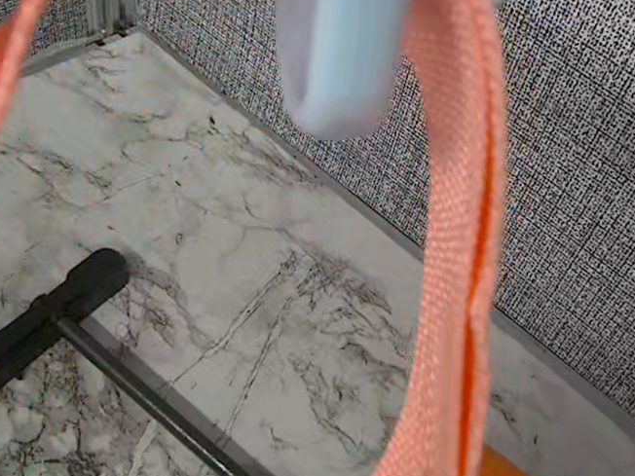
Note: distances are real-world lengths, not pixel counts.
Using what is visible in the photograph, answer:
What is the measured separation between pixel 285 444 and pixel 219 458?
56 millimetres

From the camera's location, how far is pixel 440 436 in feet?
0.290

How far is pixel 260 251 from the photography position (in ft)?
2.144

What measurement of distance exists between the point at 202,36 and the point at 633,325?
535 millimetres

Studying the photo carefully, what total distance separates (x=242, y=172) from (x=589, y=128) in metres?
0.368

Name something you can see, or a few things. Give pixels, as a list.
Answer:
- pale-blue plastic hook (355, 1)

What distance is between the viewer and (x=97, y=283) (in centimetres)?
58.7

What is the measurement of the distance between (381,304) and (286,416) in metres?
0.132

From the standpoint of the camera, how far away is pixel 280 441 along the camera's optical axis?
0.548 meters

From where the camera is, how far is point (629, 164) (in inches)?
18.77

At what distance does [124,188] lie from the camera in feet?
2.232

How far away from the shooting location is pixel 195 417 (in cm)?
55.4

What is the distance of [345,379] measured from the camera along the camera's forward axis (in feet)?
1.916

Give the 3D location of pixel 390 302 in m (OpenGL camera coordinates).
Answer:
(0.074, -0.055, -0.630)

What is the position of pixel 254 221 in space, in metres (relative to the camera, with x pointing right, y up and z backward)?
(-0.055, 0.018, -0.674)
